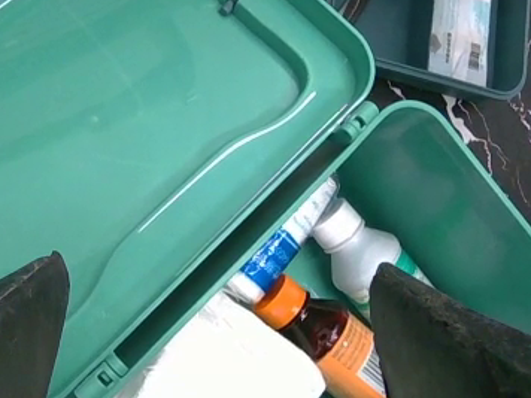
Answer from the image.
> If a sheet slid horizontally across the camera's lens and covered the white bottle at (360, 248) before the lid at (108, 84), which side did it come in from, left or right?
Right.
> If the photo were read like a map with north at the top, which of the white bottle at (360, 248) or the lid would be further north?
The lid.
> If the lid tows the white bottle at (360, 248) behind it, which way is the pair heading in the image, left or right?
Left.
